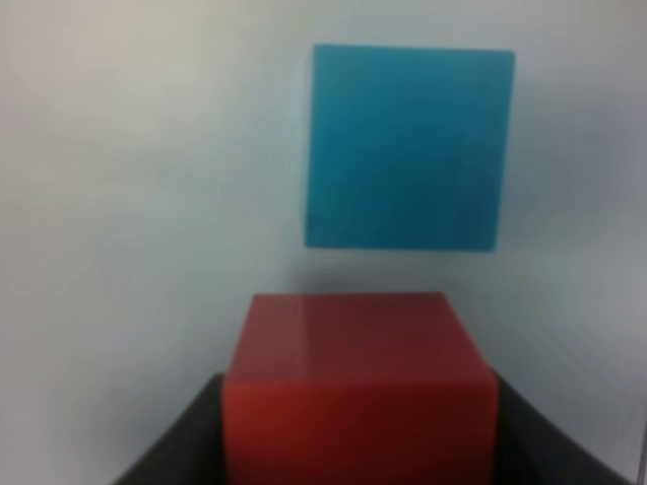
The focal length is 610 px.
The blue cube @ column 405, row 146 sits thirteen centimetres from the camera.
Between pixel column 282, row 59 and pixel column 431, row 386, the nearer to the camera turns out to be pixel column 431, row 386.
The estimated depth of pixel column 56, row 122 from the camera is fifteen centimetres.
